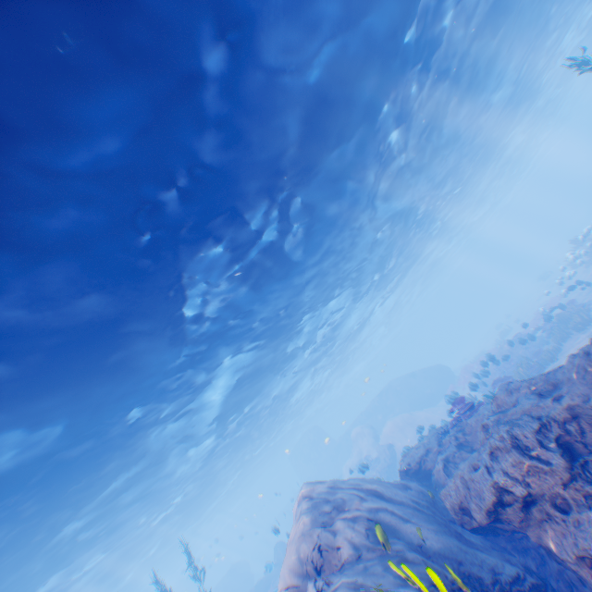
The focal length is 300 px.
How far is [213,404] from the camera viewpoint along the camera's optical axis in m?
18.7

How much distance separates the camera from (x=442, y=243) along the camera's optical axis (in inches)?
1591

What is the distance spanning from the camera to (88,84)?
5.34 m

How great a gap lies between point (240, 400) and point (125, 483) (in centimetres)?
813

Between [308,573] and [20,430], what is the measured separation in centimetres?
936

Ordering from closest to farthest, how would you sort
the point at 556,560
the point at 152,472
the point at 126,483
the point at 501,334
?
the point at 556,560 < the point at 126,483 < the point at 152,472 < the point at 501,334

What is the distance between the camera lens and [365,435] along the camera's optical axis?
33281mm

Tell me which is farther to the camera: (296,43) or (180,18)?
(296,43)

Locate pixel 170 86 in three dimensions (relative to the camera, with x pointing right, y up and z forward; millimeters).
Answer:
(-2650, 4429, 6258)

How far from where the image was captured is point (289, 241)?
1324cm

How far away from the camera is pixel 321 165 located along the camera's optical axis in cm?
1144

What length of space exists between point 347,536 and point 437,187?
940 inches

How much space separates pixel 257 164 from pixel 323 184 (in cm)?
393

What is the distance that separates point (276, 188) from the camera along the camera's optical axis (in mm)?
10461

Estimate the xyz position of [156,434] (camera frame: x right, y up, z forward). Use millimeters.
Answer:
(-7404, -7355, 15742)

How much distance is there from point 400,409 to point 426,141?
102ft

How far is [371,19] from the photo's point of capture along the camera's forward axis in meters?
8.84

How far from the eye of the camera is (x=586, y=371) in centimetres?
573

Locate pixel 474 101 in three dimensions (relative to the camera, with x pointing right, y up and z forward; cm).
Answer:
(1080, 1181, 1795)

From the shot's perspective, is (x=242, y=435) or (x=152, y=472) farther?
(x=242, y=435)

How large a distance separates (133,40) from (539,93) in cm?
3679

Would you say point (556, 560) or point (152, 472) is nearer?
point (556, 560)

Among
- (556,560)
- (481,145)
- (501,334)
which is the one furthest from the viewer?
(501,334)
